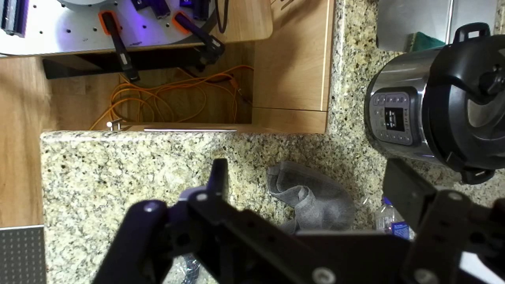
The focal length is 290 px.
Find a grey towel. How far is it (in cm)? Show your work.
Location: (329, 201)
Edges: (273, 196), (350, 195)
Size in the image = √((350 - 273)² + (196 - 195)²) = 77 px
True size ≈ 17.4 cm
Depth = focal length · true size / size in the image = 290 · 17.4 / 77 = 65.5 cm
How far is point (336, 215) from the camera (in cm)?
62.4
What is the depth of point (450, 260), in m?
0.075
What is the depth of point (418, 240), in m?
0.084
